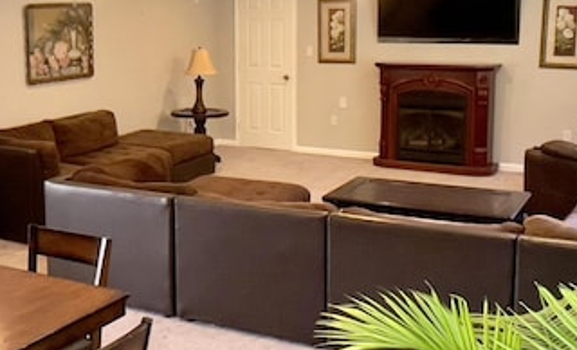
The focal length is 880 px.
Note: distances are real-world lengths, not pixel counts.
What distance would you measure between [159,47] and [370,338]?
794 cm

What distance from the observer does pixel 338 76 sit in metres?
9.81

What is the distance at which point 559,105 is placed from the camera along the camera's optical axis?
8860 mm

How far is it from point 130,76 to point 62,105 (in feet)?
3.73

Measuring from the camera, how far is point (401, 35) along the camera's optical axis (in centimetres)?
933

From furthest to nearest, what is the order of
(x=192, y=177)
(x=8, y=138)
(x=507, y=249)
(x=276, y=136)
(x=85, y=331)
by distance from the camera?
1. (x=276, y=136)
2. (x=192, y=177)
3. (x=8, y=138)
4. (x=507, y=249)
5. (x=85, y=331)

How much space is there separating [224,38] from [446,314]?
29.2 feet

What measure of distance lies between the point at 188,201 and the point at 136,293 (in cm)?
66

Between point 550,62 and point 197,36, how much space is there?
3783 mm

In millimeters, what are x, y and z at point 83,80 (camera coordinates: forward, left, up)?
(8178, 1933, 896)

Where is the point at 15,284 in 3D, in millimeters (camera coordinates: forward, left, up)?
(3024, 960, -385)

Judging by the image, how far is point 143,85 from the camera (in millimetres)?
9108

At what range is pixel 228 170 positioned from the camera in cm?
908

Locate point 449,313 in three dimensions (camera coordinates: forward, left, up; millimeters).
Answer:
(1768, -313, -270)

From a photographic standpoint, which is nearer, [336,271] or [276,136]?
[336,271]

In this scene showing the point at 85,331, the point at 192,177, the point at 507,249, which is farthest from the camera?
the point at 192,177

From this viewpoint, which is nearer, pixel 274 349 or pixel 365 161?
pixel 274 349

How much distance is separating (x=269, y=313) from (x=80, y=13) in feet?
14.7

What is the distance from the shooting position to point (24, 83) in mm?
7424

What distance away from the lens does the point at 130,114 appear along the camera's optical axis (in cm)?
897

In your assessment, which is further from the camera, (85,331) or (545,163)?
(545,163)

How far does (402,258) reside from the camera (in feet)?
13.9

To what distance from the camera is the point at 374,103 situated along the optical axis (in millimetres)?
9634
